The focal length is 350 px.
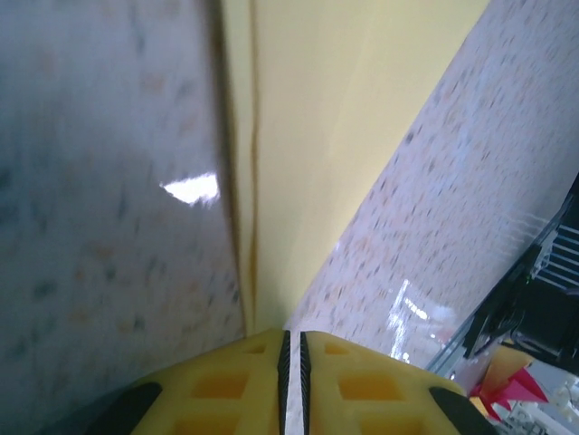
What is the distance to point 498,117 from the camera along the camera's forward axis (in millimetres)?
151

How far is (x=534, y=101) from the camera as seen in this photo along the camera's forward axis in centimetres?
18.3

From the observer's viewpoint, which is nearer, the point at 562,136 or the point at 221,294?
the point at 221,294

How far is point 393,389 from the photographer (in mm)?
65

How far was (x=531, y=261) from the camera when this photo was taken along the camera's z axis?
0.427 m

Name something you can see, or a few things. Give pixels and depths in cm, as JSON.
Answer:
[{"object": "paper", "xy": [308, 136], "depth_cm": 7.0}]

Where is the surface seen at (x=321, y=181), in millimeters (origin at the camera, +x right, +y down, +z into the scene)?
(7, -8, 80)

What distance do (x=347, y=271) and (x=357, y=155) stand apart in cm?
3.8

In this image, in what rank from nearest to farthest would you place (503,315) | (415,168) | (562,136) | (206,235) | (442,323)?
(206,235) < (415,168) < (442,323) < (562,136) < (503,315)

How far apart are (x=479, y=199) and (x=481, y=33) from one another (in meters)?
0.098

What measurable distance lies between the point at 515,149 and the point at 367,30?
0.166 m

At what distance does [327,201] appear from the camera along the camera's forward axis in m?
0.085

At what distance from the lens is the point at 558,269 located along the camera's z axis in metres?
0.630

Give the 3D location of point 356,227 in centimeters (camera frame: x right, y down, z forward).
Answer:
(1.9, 0.3, 10.1)

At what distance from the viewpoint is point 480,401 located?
0.771 metres

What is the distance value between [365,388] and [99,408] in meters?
0.049

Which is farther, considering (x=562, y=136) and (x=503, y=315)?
(x=503, y=315)

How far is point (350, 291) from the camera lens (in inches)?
4.53
